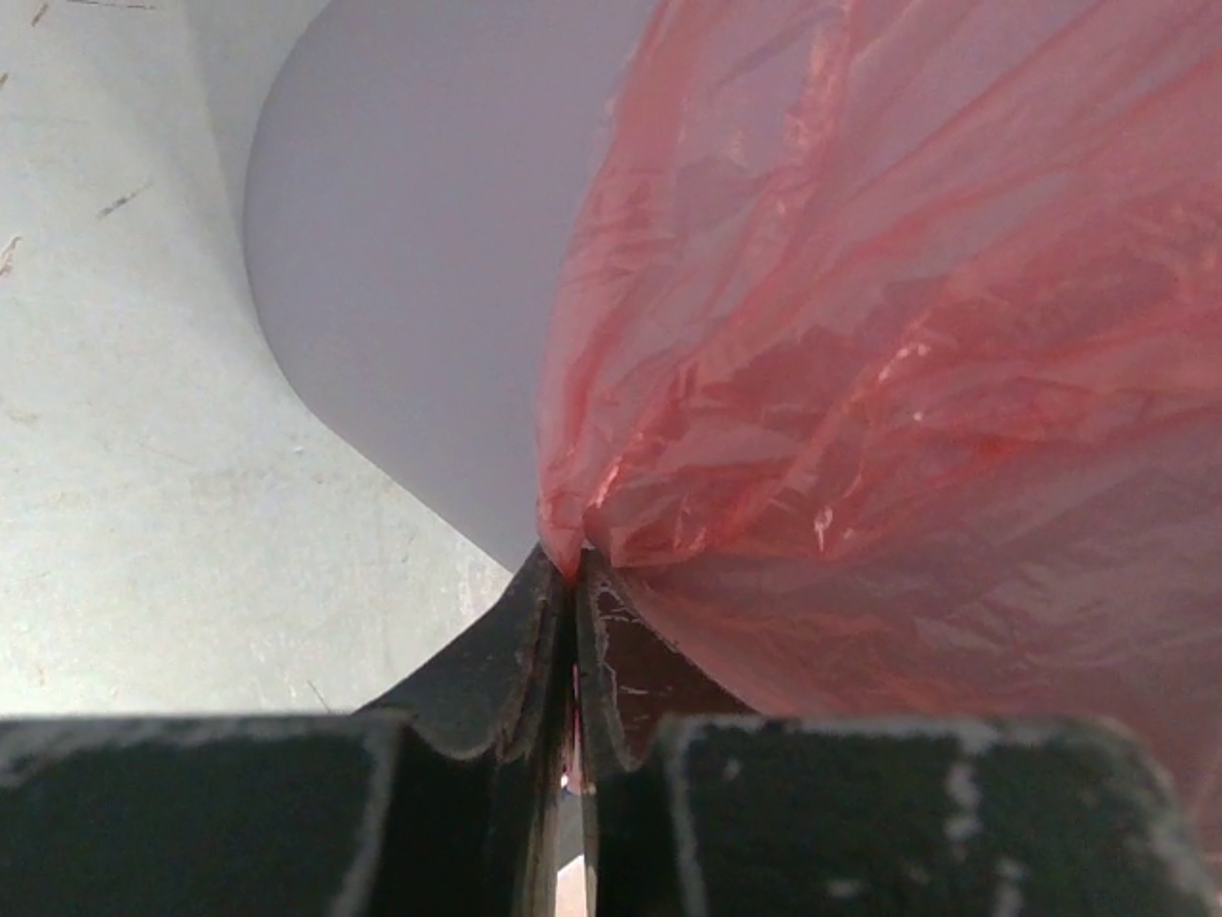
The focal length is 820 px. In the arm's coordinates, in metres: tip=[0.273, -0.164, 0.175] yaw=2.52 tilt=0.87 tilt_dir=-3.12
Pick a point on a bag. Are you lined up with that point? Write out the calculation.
Bag: at (961, 392)
Where the gripper would land, going straight down: (210, 367)
Gap right in the picture ≈ 0.088 m
Gap up in the picture ≈ 0.019 m (measured parallel to the ground, though from here the point appears below the landing spot)
Picture right, in the arm's axes = (cos(yaw), sin(yaw)) = (cos(2.52), sin(2.52)) = (-0.813, 0.582)
Picture up, in the arm's axes = (-sin(yaw), cos(yaw)) = (-0.582, -0.813)
Move = gap right · picture right + gap up · picture up = 0.088 · (-0.813, 0.582) + 0.019 · (-0.582, -0.813) = (-0.083, 0.036) m
Goal = tip + move = (0.273, -0.164) + (-0.083, 0.036) = (0.190, -0.128) m
Distance to move = √((-0.083)² + 0.036²) = 0.090 m
Lined up (within 0.02 m)? 0.090 ≥ 0.02, so no
